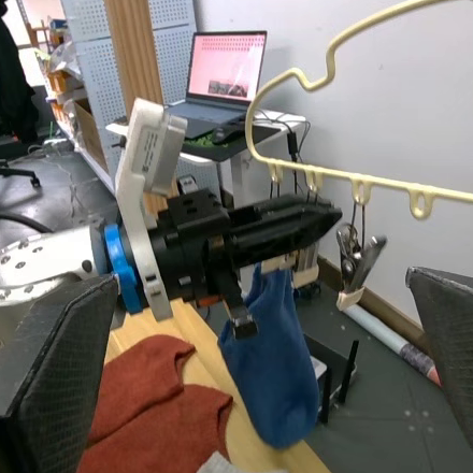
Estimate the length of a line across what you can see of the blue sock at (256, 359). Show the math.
Real size ≈ 6.9 cm
Edge pixels: (228, 367), (308, 347)
Size in pixels = sqrt((308 - 228)^2 + (367 - 347)^2) = 82 px
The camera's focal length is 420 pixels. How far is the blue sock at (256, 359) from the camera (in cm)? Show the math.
Distance from the camera = focal length * real size / size in pixels = 420 * 6.9 / 82 = 35.3 cm
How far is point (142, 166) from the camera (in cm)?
21.0
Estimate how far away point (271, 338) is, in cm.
31.7
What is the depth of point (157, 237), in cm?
22.5
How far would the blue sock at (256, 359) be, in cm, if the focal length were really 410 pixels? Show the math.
Distance from the camera = focal length * real size / size in pixels = 410 * 6.9 / 82 = 34.5 cm
